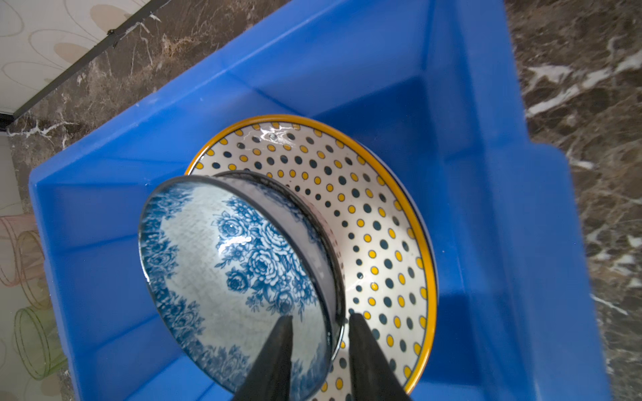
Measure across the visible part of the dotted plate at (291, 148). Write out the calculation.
Actual size: about 15.8 cm
Edge pixels: (238, 122), (435, 318)
Apparent size = sqrt((435 - 238)^2 + (318 - 122)^2) = 278 px
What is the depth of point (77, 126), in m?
0.351
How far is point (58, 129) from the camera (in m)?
0.374
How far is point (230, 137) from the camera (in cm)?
15.8
